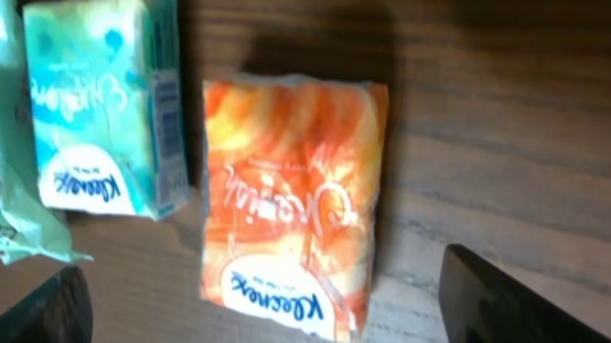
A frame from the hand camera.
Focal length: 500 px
Judging by the image, how wide do you think the orange pack is? Tell me briefly.

Side to side, the width of the orange pack is about 48mm.

Give the depth of the orange pack relative to the camera. Tell me briefly.

The distance from the camera to the orange pack is 134mm.

How far does the orange pack extend at its longest? Tell me briefly.

At its longest, the orange pack measures roughly 70mm.

